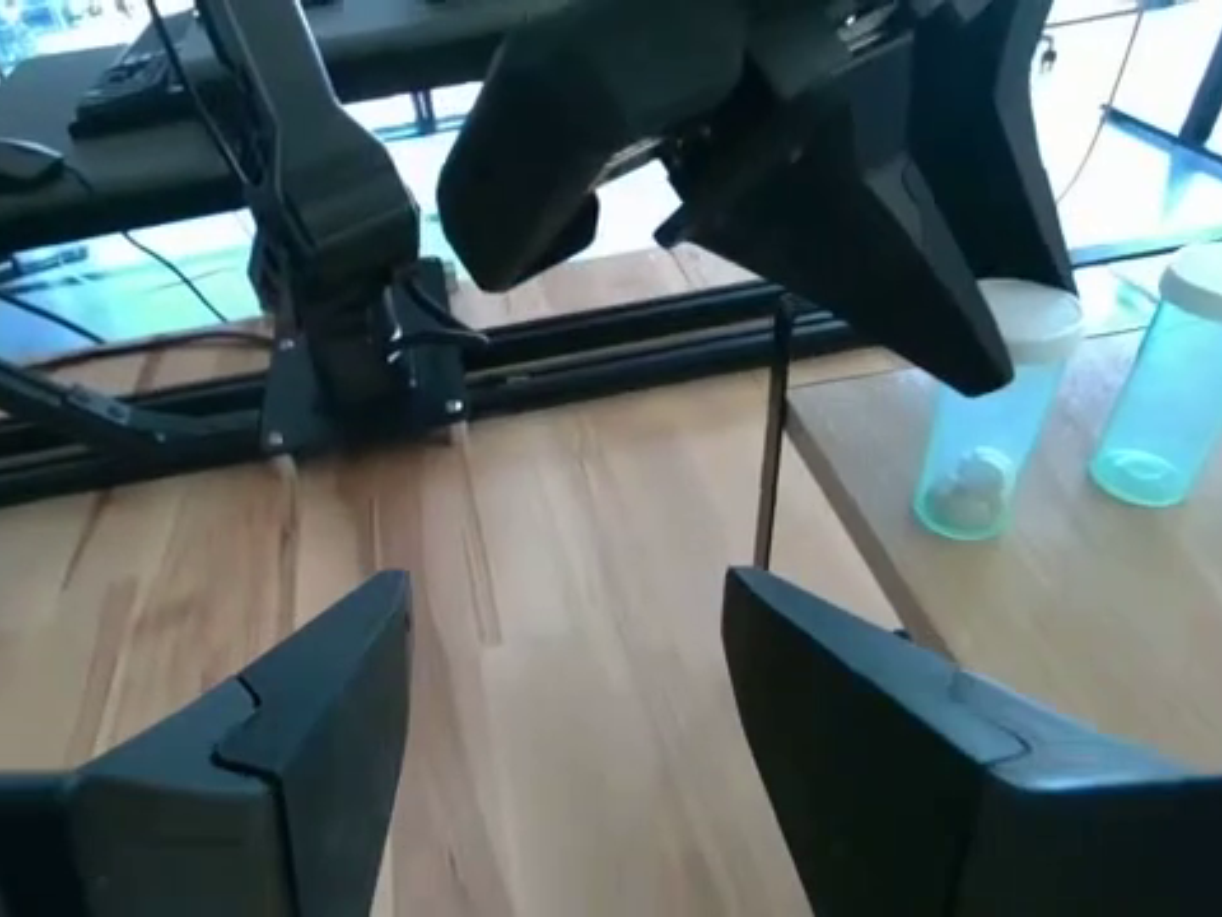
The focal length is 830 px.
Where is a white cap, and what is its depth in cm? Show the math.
Position in the image: (1037, 314)
Endpoints: (996, 320), (1080, 320)
Apparent size = 1080 - 996 = 84 px
True size: about 1.7 cm
Distance from the camera = focal length * true size / apparent size = 830 * 1.7 / 84 = 16.8 cm
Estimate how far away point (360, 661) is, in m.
0.08
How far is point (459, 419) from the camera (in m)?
0.49
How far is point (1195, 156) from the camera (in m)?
2.54
